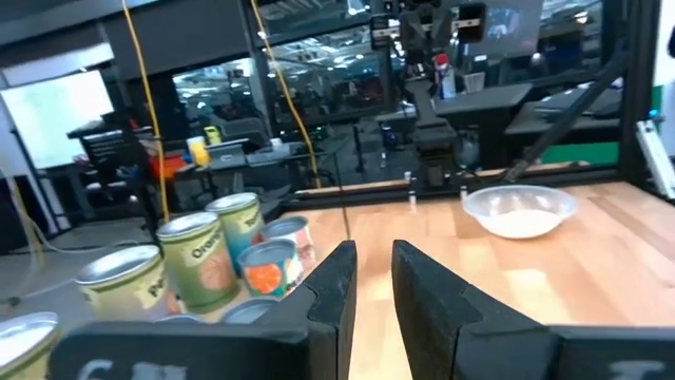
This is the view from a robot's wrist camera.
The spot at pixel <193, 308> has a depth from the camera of 38 cm.
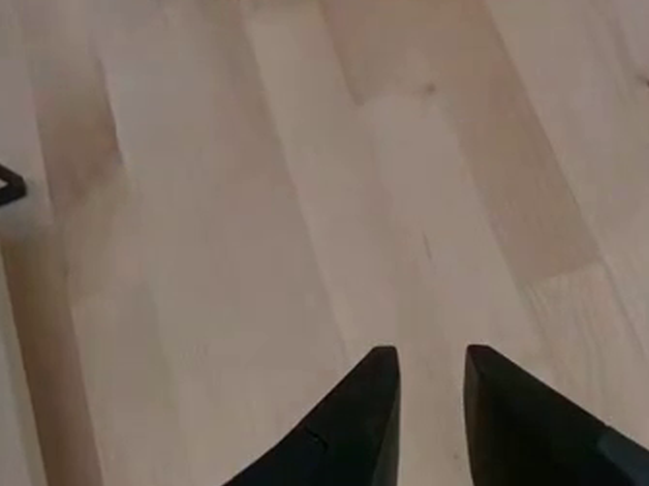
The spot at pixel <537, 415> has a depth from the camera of 8 cm.
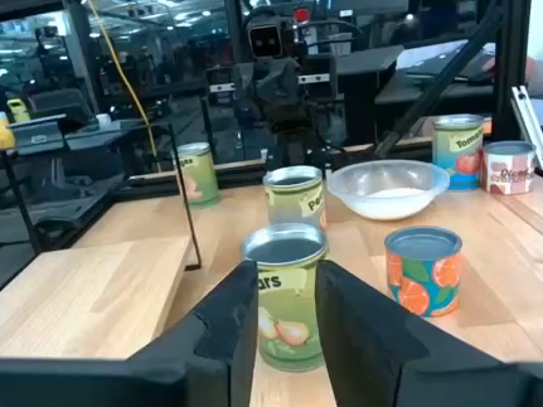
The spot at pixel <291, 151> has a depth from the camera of 74 cm.
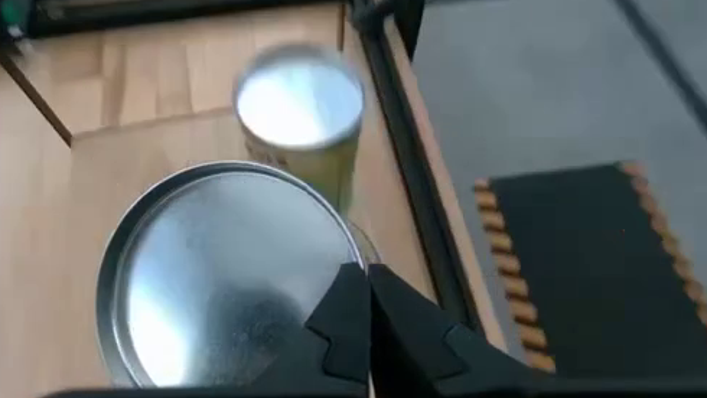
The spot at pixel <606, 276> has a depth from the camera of 113 cm.
